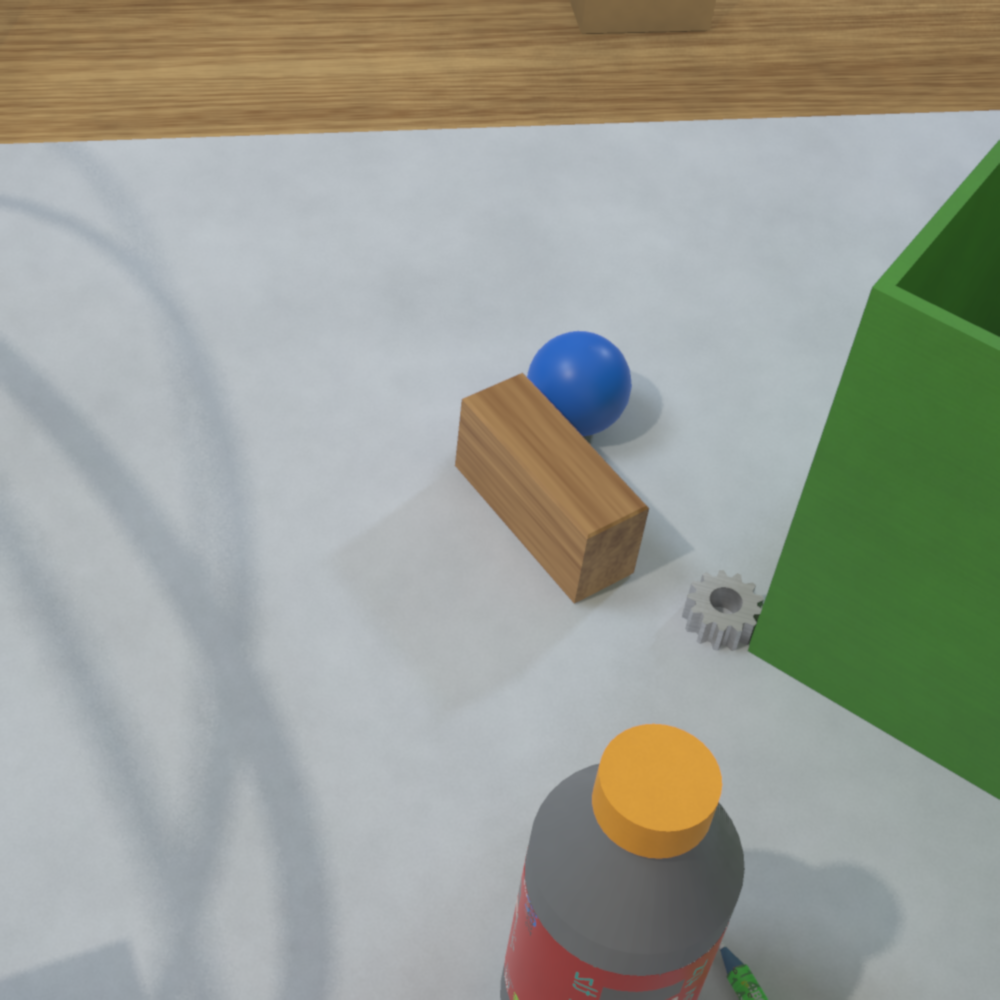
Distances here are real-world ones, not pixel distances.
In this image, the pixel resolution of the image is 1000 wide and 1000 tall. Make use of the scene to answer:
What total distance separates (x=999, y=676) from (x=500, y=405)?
0.640 feet

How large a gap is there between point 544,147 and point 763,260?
4.54 inches

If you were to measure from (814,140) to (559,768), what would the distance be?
14.53 inches

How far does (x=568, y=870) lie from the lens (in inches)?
16.48

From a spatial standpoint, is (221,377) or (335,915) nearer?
(335,915)

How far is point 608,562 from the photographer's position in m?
0.586

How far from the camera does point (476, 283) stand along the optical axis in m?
0.698

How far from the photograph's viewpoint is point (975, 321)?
62.1 centimetres

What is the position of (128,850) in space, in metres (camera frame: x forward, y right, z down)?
(0.516, -0.114, 0.107)

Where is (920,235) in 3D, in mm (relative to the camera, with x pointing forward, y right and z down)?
(475, 119, -75)

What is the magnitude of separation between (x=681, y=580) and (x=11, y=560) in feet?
0.773

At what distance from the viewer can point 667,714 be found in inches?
22.29

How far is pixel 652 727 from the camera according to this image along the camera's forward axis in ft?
1.361

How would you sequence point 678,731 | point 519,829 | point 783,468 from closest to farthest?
1. point 678,731
2. point 519,829
3. point 783,468

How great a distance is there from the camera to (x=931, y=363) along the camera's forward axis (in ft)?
1.516

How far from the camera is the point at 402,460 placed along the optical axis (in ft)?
2.068

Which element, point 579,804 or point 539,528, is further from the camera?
point 539,528
